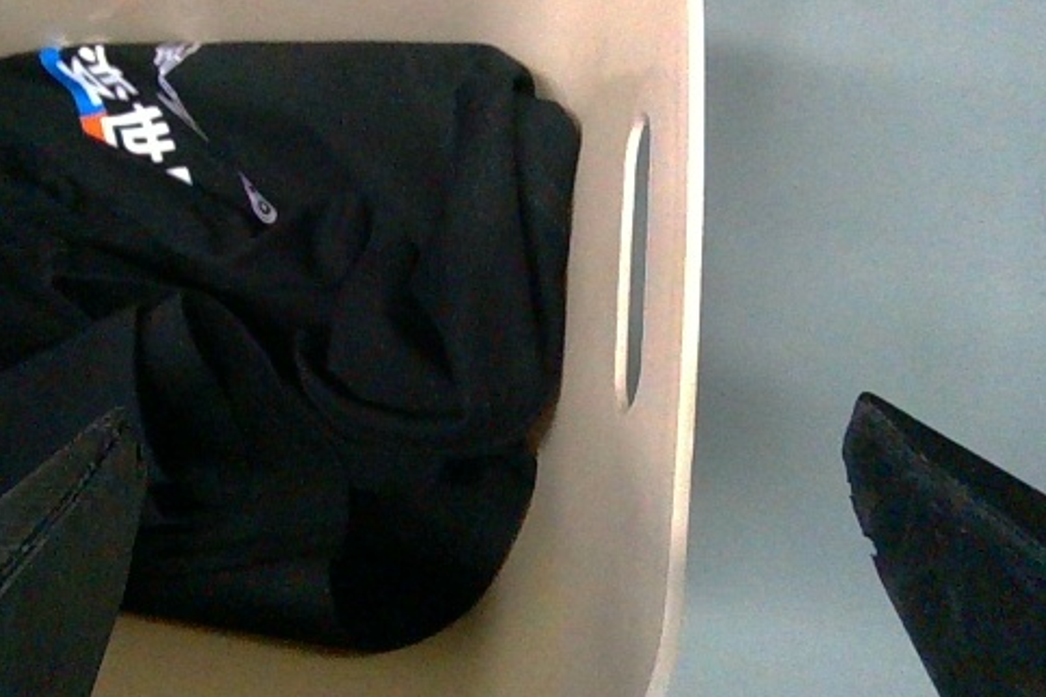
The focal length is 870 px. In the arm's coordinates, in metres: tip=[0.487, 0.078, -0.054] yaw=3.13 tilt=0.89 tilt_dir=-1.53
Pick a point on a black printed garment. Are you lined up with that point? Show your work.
Black printed garment: at (252, 310)
Spot straight below the gripper: (454, 517)
Offset right in the image ≈ -0.082 m
Offset up in the image ≈ 0.079 m
Image right, in the arm's axes = (cos(yaw), sin(yaw)) = (cos(3.13), sin(3.13)) = (-1.000, 0.012)
Image up, in the arm's axes = (-sin(yaw), cos(yaw)) = (-0.012, -1.000)
Move = offset right × image right + offset up × image up = -0.082 × (-1.000, 0.012) + 0.079 × (-0.012, -1.000) = (0.081, -0.080) m
Goal = tip + move = (0.487, 0.078) + (0.081, -0.080) = (0.568, -0.002) m
Length of the move = √(0.081² + (-0.080)²) = 0.114 m
Lined up (within 0.02 m)? 0.114 ≥ 0.02, so no
